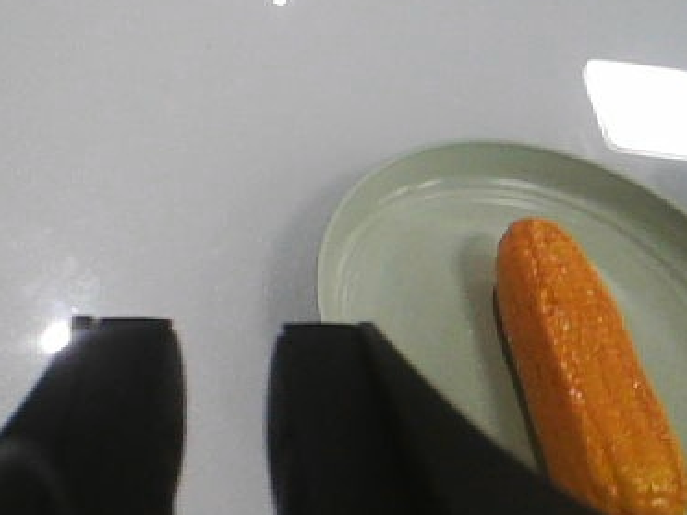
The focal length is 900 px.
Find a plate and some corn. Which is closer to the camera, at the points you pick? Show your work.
Plate: at (407, 257), depth: about 39.8 cm
Corn: at (608, 442), depth: about 31.4 cm
Comparison: 31.4 < 39.8
Answer: corn
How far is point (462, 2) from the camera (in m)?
0.553
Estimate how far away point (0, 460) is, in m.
0.084
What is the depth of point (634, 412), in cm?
32.0
